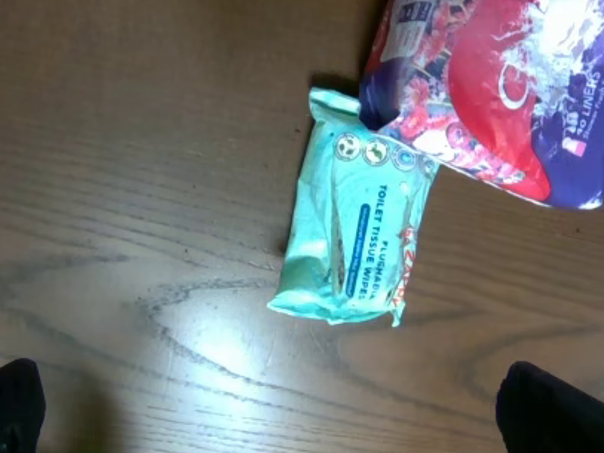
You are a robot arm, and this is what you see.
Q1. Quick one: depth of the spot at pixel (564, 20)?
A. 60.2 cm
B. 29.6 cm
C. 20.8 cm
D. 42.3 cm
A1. C

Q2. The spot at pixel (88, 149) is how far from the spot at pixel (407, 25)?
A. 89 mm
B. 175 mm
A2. B

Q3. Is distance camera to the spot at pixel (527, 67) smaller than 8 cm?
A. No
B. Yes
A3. A

